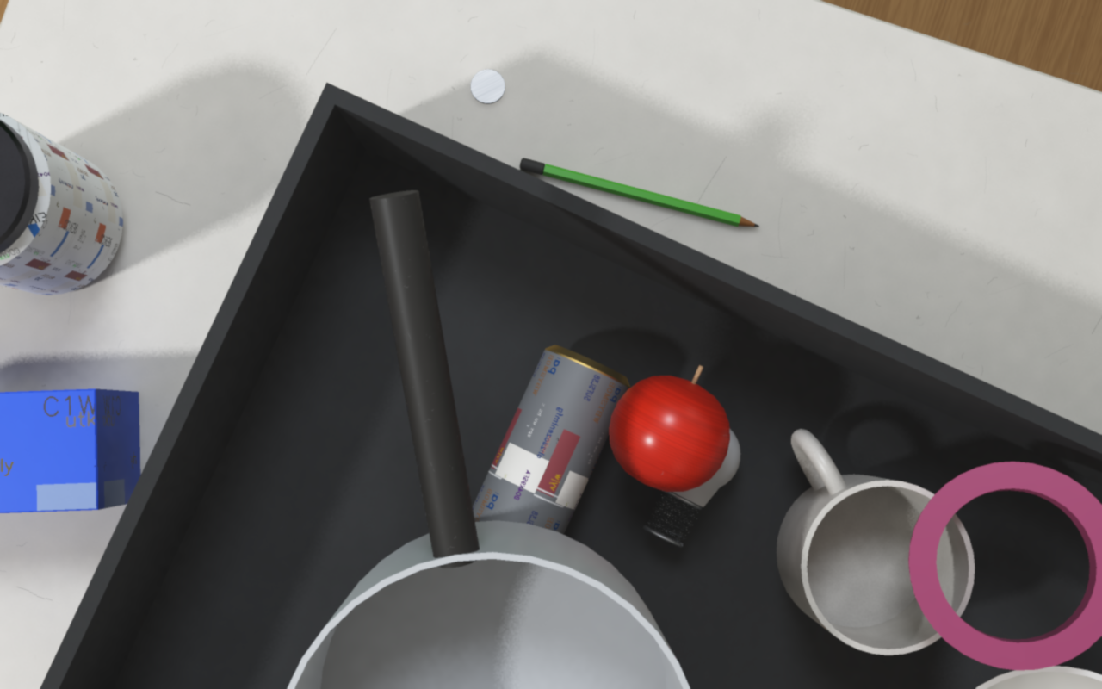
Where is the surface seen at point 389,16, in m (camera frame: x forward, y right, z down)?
(0.821, -0.096, -0.196)

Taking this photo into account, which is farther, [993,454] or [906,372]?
[993,454]

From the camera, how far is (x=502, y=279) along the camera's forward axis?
31.86 inches

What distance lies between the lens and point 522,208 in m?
0.76

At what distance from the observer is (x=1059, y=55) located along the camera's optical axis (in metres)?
1.70

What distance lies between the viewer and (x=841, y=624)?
0.79 metres

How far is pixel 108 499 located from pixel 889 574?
17.38 inches

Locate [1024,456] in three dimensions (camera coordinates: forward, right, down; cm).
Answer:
(80.3, 27.7, 6.6)

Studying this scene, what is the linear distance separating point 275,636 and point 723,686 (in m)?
0.26

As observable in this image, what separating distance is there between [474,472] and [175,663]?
205 millimetres

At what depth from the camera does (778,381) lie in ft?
2.64

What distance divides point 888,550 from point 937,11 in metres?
1.09

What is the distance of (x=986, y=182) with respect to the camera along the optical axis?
815 mm

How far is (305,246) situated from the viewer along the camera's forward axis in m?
0.77

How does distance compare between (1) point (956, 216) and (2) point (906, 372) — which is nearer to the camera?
(2) point (906, 372)

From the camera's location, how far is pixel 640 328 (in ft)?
2.65

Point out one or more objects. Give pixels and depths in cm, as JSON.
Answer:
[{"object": "can", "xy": [552, 442], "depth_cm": 75.1}]
